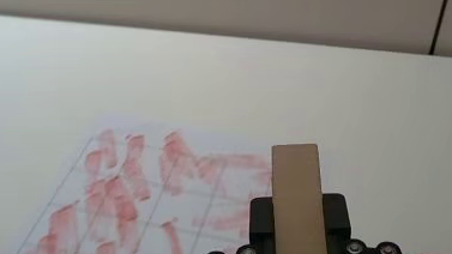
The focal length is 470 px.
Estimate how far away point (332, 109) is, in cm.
41.6
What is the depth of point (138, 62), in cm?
45.4
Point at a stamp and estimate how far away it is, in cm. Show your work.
Location: (296, 209)
Edges: (274, 215), (323, 212)
Size in the image = √((323 - 274)² + (215 - 212)²) = 49 px
Physical size ≈ 1.7 cm
Distance from the camera = focal length × physical size / size in the image = 470 × 1.7 / 49 = 16.3 cm
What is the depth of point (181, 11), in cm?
48.8
